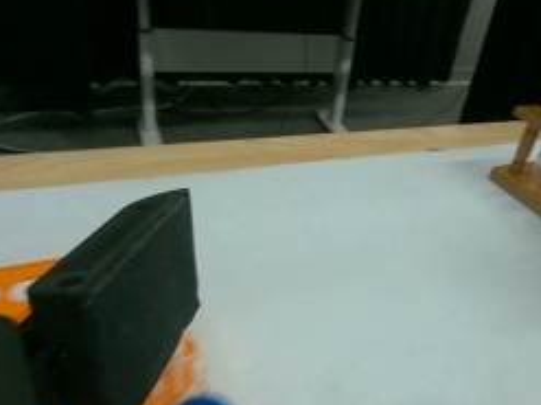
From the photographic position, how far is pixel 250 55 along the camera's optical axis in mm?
1809

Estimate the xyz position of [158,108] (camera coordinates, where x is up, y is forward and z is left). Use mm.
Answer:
(383, 2017, 444)

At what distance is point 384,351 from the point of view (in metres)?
0.291

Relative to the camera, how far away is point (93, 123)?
6.185ft

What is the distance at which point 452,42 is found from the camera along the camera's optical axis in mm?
2552

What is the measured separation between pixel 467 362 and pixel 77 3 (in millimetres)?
1526

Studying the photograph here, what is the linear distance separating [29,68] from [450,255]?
1.698 meters

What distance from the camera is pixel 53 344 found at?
0.071 metres

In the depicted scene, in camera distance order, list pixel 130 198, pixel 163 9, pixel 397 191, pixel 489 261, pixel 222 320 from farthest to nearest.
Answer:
pixel 163 9 > pixel 397 191 > pixel 130 198 > pixel 489 261 > pixel 222 320

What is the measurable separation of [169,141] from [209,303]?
1.549 m

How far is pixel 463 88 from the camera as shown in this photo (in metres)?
2.708

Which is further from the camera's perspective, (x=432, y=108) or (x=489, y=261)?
(x=432, y=108)

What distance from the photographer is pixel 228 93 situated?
2.241 m

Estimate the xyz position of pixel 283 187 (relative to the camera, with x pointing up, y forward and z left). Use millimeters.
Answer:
(14, 442, -13)

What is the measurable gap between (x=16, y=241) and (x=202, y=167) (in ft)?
0.620

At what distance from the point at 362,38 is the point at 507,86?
43.15 inches

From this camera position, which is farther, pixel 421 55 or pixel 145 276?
pixel 421 55

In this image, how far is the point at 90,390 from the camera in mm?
72

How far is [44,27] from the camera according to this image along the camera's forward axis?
1575mm

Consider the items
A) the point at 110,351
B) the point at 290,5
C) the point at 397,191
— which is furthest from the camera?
the point at 290,5

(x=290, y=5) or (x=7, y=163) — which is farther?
(x=290, y=5)

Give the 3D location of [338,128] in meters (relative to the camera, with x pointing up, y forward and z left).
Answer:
(0.315, 1.994, -0.290)

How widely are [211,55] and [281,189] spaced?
1442mm
